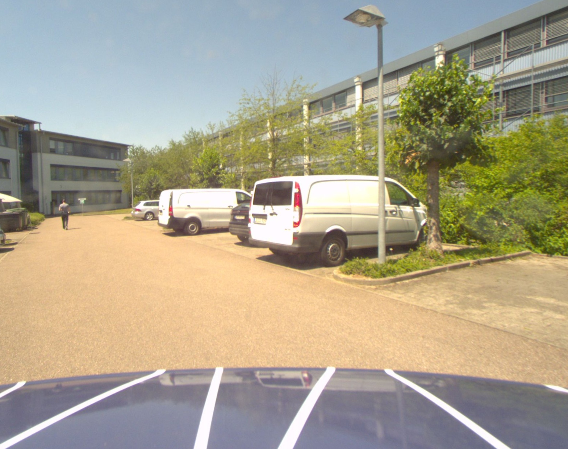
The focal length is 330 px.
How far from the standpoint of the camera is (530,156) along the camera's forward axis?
10770 mm

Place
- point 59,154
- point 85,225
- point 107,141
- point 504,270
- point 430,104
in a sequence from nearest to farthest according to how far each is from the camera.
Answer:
point 430,104 → point 504,270 → point 85,225 → point 59,154 → point 107,141

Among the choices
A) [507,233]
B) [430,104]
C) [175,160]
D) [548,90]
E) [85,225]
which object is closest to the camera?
[430,104]

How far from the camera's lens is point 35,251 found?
32.6ft

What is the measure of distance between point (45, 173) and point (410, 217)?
131 ft

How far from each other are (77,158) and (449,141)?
4364cm

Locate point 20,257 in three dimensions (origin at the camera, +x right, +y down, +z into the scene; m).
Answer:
(-8.19, 1.07, 8.90)

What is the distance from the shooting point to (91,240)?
12521 mm

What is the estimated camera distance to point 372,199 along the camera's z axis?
7.78m

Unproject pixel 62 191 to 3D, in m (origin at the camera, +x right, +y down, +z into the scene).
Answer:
(-27.22, -3.95, 35.63)

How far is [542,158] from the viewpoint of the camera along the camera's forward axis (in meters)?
9.77

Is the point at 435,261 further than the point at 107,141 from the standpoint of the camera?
No

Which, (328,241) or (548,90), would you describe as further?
(548,90)

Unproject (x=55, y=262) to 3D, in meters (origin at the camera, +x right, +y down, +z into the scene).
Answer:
(-6.41, 1.09, 8.22)

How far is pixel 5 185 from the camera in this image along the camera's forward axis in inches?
1132

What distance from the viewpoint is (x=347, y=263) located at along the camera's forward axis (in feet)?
26.4

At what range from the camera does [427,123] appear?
6.82m

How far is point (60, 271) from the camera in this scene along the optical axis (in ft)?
23.6

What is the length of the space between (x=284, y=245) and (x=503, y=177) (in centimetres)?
712

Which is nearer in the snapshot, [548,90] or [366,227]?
[366,227]

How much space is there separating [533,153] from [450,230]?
297cm

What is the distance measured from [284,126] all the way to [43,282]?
1806 cm

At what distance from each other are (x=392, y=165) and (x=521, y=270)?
311cm
